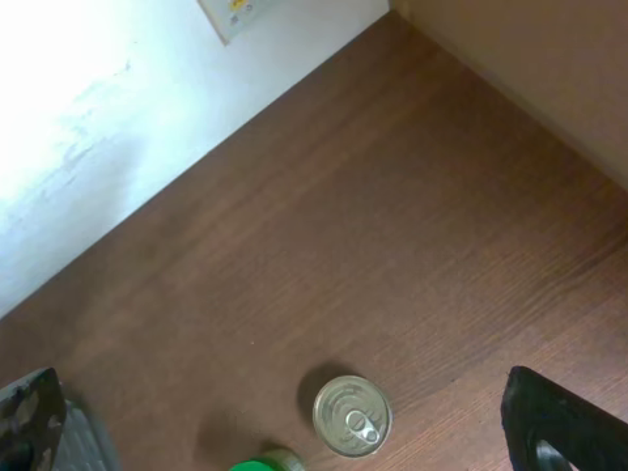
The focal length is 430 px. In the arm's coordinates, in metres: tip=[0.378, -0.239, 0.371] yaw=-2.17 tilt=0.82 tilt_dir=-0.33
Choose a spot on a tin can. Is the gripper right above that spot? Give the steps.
Tin can: pixel (352, 411)
Spot straight below the gripper: (389, 392)
Gap right in the picture ≈ -0.035 m
Gap up in the picture ≈ -0.018 m
Picture right, in the arm's axes = (cos(yaw), sin(yaw)) = (cos(-2.17), sin(-2.17)) = (-0.564, -0.826)
Picture up, in the arm's axes = (-sin(yaw), cos(yaw)) = (0.826, -0.564)
Move = gap right * picture right + gap up * picture up = -0.035 * (-0.564, -0.826) + (-0.018) * (0.826, -0.564) = (0.005, 0.039) m
Goal = tip + move = (0.378, -0.239) + (0.005, 0.039) = (0.383, -0.200) m
Length of the move = sqrt(0.005^2 + 0.039^2) = 0.039 m
Lined up (within 0.02 m)? 0.039 >= 0.02, so no
